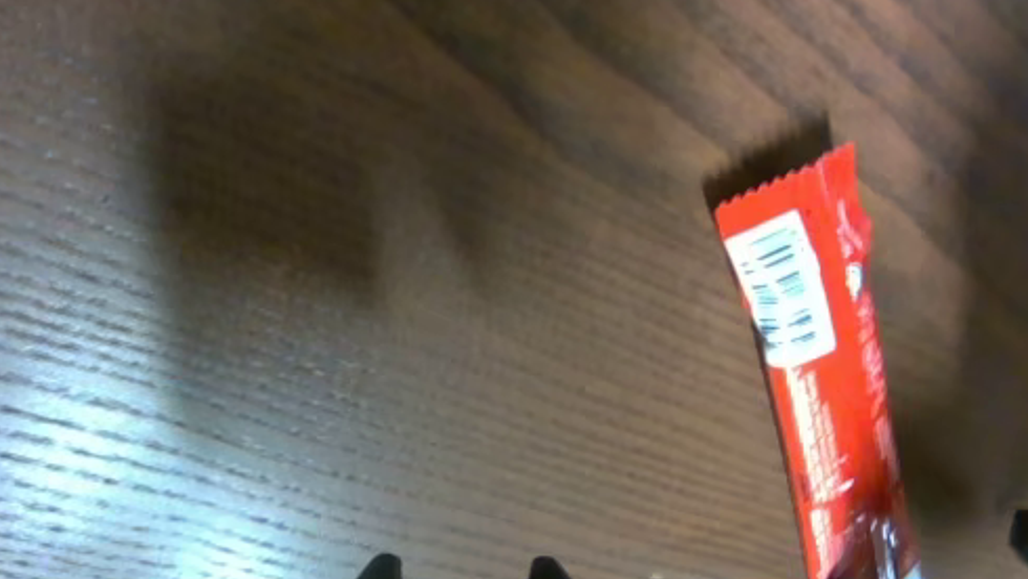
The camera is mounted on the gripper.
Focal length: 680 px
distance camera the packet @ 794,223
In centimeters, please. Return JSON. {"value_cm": 14.7}
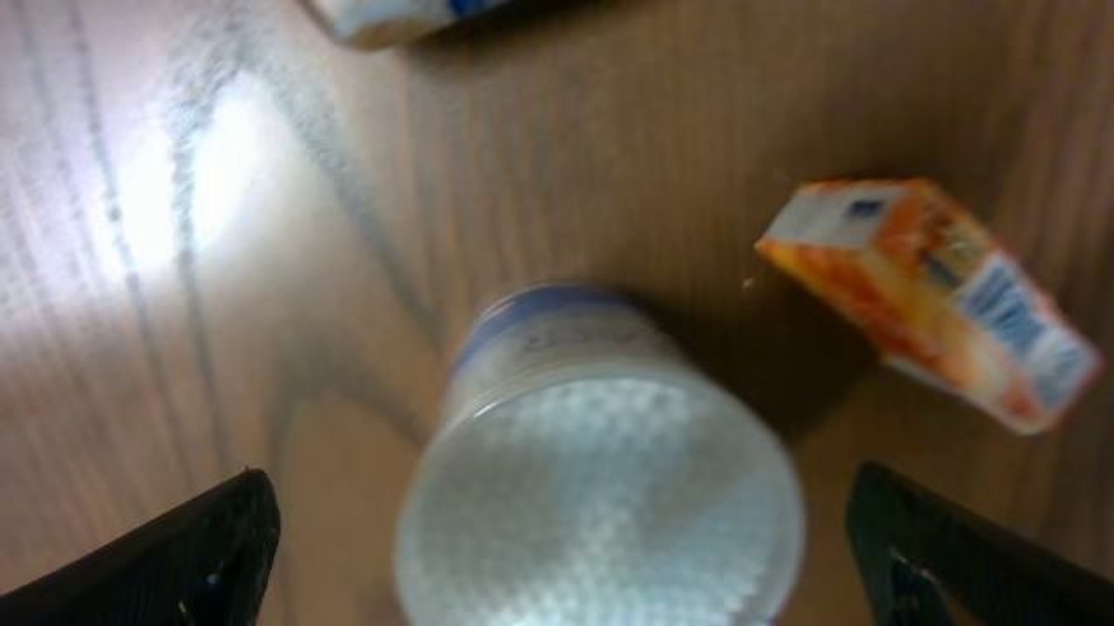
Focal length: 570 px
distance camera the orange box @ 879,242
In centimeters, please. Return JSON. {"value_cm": 12.8}
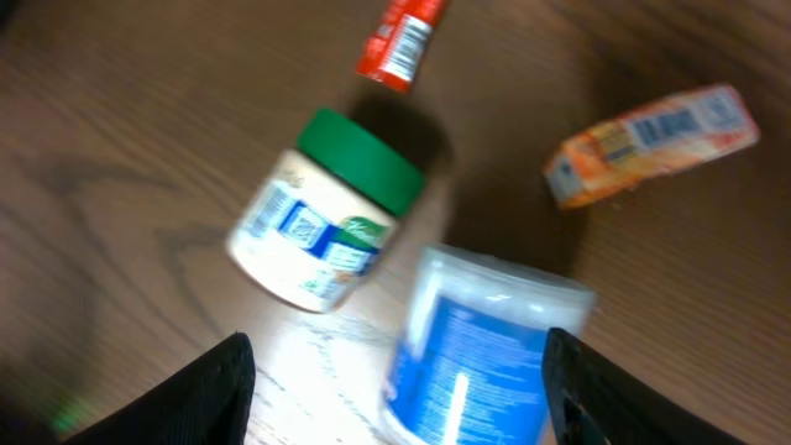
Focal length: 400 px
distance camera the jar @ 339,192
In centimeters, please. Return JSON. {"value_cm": 17.5}
